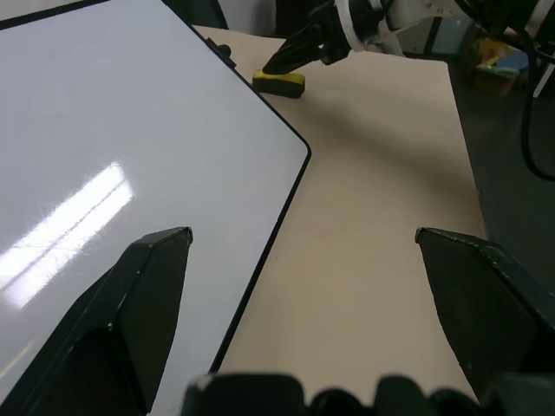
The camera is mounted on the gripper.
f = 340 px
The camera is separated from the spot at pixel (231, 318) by eight inches.
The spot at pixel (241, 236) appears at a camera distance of nine inches.
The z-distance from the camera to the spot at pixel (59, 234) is six inches.
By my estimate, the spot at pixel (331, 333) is eight inches from the camera.
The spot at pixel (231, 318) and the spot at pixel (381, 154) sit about nine inches from each other.
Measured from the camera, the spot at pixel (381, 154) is fourteen inches away.
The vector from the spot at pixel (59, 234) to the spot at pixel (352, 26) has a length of thirteen inches.
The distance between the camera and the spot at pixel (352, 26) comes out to thirteen inches.
